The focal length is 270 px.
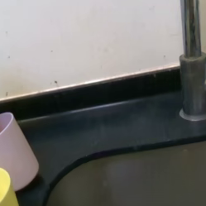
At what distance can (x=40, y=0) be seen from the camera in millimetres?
439

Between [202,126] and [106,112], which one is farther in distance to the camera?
[106,112]

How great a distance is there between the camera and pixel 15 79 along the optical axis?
0.49 meters

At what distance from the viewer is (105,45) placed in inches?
18.52

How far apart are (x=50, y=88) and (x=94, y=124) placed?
0.376ft

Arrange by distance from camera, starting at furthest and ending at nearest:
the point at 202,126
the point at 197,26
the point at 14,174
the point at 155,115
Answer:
the point at 155,115 → the point at 202,126 → the point at 197,26 → the point at 14,174

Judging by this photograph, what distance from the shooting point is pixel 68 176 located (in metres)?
0.36

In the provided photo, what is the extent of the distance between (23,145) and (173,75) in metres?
0.28

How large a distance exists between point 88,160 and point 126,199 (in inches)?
3.42

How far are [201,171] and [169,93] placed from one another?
0.517 feet

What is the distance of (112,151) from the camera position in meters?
0.38

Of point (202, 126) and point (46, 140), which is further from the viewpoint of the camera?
point (46, 140)

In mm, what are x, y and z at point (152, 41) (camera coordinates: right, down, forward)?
(84, -104, 468)

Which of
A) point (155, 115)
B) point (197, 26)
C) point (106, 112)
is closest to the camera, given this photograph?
point (197, 26)

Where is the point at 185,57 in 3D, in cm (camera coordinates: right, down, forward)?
(11.3, -6.2, 37.8)

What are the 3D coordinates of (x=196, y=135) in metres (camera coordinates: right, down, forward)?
(0.126, 0.044, 0.373)

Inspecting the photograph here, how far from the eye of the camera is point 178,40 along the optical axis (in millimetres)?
467

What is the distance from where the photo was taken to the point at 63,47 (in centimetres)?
47.1

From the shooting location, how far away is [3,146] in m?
0.30

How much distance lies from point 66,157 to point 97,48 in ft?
0.65

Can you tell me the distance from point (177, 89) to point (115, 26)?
155mm

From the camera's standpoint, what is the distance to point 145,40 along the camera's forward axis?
0.47 meters
